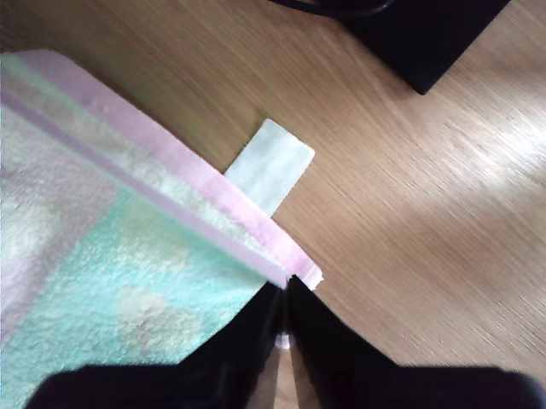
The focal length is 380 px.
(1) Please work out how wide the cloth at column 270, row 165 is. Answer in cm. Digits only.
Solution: 2.9
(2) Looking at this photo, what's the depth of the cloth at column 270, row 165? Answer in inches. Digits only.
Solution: 7.2
